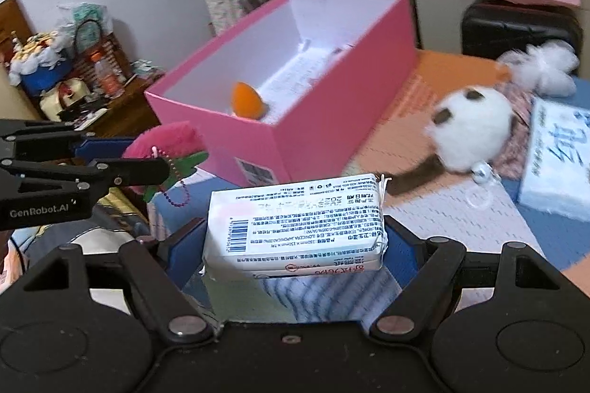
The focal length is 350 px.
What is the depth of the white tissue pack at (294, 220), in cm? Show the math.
Physical size ~ 3.8 cm
Edges: (292, 183), (299, 276)
Size in the image = sqrt((299 - 292)**2 + (276 - 183)**2) = 93 px
Distance = focal length * physical size / size in the image = 350 * 3.8 / 93 = 14.3 cm
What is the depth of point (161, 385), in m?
0.04
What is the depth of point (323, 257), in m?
0.12
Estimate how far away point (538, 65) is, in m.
0.32
